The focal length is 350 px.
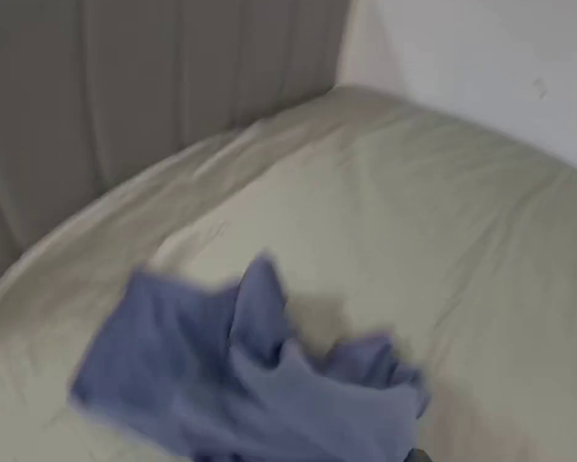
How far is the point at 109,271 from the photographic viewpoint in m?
0.392

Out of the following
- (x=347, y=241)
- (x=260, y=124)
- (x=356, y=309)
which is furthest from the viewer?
(x=260, y=124)

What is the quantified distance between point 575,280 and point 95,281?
0.645 metres

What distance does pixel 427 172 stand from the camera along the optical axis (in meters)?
0.600

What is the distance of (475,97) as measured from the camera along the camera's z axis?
88.5 cm

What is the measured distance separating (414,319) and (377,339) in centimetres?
5.8

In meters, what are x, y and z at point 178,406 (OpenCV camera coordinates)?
(-0.091, 0.126, 0.241)

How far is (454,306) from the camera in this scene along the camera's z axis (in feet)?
1.147

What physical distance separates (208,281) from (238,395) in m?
0.153

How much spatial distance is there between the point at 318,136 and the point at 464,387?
1.801 feet

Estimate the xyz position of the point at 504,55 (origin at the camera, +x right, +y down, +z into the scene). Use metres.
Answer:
(0.545, -0.526, 0.777)

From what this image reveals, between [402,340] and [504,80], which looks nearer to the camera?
[402,340]

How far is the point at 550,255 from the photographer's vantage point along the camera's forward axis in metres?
0.429

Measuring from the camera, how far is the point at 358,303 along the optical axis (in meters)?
0.354

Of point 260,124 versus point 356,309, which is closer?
point 356,309

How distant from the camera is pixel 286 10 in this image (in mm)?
694

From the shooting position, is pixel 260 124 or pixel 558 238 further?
pixel 260 124

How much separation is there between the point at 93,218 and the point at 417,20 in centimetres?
94.6

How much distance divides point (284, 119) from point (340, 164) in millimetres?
246

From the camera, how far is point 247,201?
0.497m

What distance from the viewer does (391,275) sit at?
0.388 m

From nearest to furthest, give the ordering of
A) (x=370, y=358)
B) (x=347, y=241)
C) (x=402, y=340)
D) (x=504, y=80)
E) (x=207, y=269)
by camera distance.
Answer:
(x=370, y=358) < (x=402, y=340) < (x=207, y=269) < (x=347, y=241) < (x=504, y=80)

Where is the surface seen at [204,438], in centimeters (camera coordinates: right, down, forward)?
(-7.3, 14.8, 23.0)
